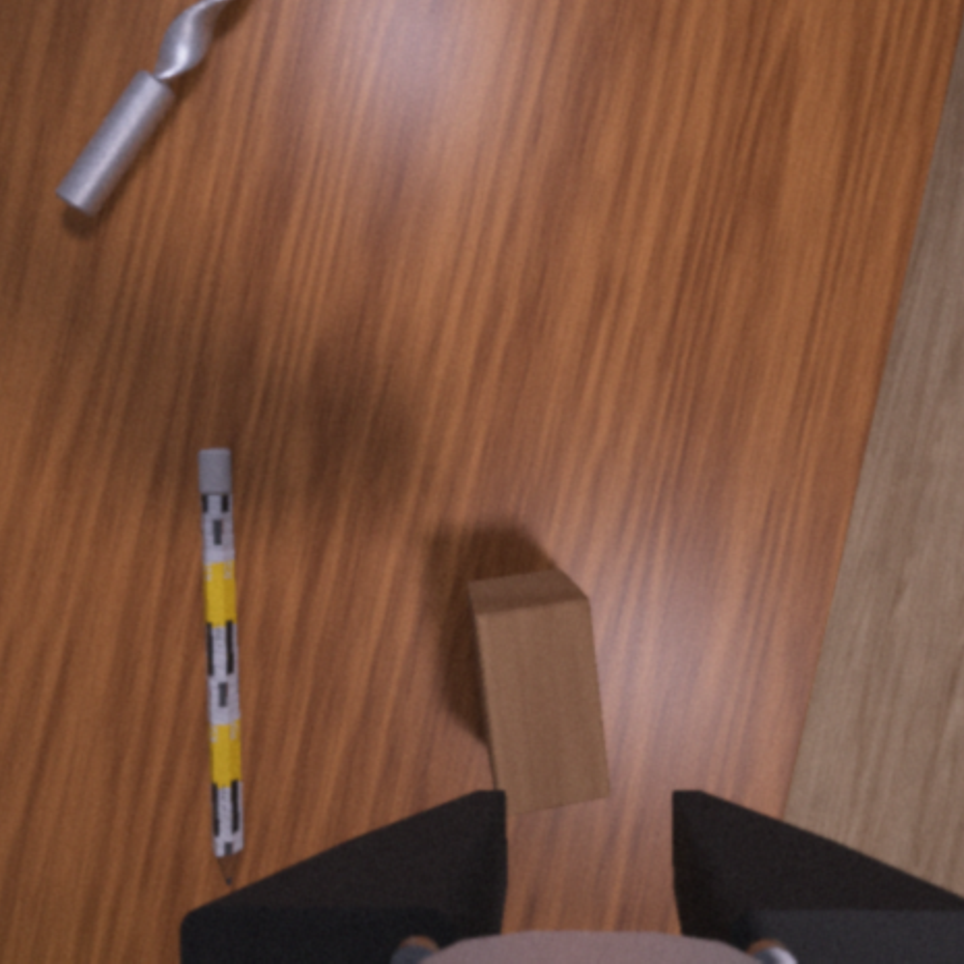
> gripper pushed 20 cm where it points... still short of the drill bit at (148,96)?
No
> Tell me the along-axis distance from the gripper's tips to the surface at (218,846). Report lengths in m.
0.099 m
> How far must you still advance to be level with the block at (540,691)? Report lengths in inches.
3.1 in
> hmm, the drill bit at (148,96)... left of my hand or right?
Left
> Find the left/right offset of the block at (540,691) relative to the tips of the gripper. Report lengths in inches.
Left 0.5 in
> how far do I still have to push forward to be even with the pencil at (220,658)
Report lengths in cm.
9.9 cm
